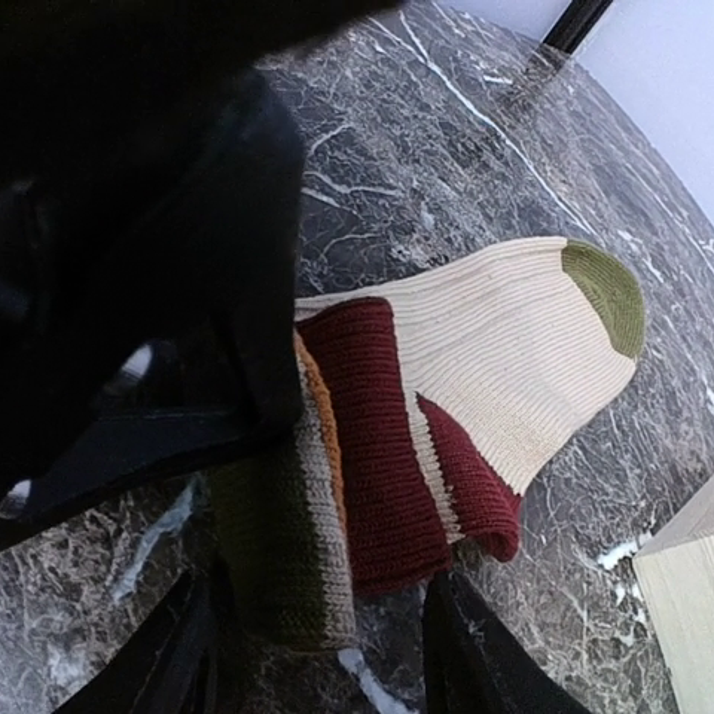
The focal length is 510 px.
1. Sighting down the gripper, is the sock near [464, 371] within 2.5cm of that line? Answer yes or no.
no
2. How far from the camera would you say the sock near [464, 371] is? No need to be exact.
16cm
